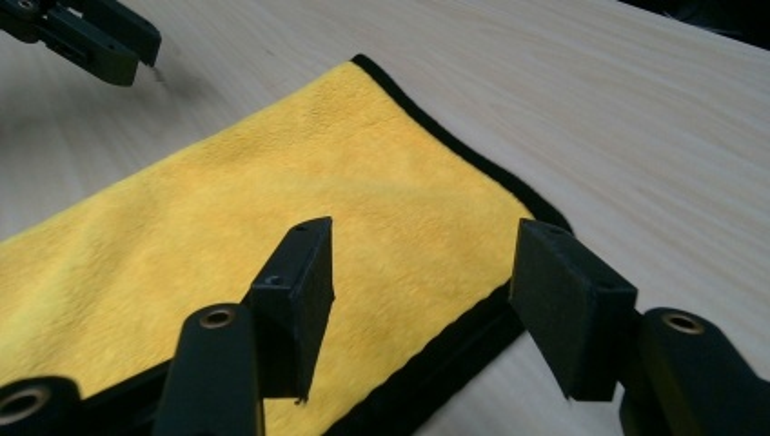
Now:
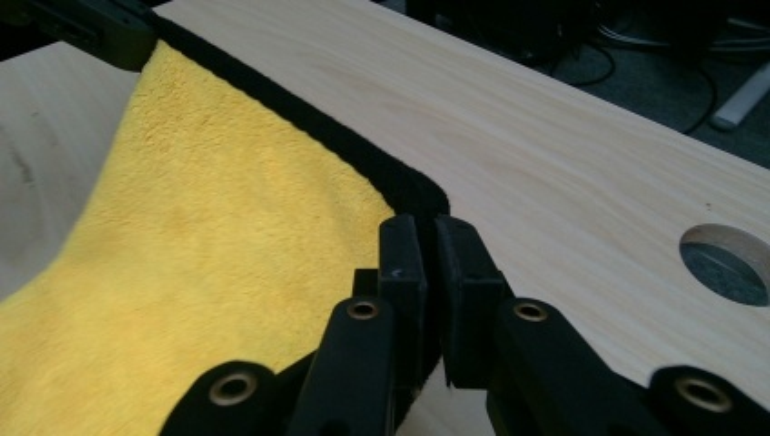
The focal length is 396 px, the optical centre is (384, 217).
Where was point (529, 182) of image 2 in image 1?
[630, 94]
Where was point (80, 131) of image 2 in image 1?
[197, 45]
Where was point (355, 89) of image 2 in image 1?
[450, 17]
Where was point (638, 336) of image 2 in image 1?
[752, 217]
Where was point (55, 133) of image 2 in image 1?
[175, 46]
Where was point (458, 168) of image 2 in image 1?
[559, 80]
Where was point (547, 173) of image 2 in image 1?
[648, 87]
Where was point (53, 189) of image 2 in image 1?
[180, 88]
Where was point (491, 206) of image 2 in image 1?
[594, 111]
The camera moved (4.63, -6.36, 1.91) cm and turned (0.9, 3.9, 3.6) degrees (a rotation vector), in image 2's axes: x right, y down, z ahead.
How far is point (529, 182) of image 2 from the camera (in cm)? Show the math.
Match in image 1: (630, 94)
Lens distortion: small
Corrected for the turn = (630, 94) rotated by (-0.9, -3.9, -3.6) degrees = (586, 92)
Parallax in y = 92 - 182 = -90 px
Pixels from centre = 92 - 217 = -125 px
Depth = (focal length × move down - pixels from centre × move ahead) / parallax = (396 × (-6.36) - (-125) × 1.91) / (-90) = (-2518.56 - (-238.75)) / (-90) = -2279.81 / (-90) = 25.3 cm
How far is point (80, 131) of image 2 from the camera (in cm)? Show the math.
Match in image 1: (197, 45)
Lens distortion: small
Corrected for the turn = (197, 45) rotated by (-0.9, -3.9, -3.6) degrees = (154, 60)
Parallax in x = 154 - 80 = 74 px
Pixels from centre = 154 - 384 = -230 px
Depth = (focal length × move right - pixels from centre × move ahead) / parallax = (396 × 4.63 - (-230) × 1.91) / 74 = (1833.48 - (-439.3)) / 74 = 2272.78 / 74 = 30.7 cm
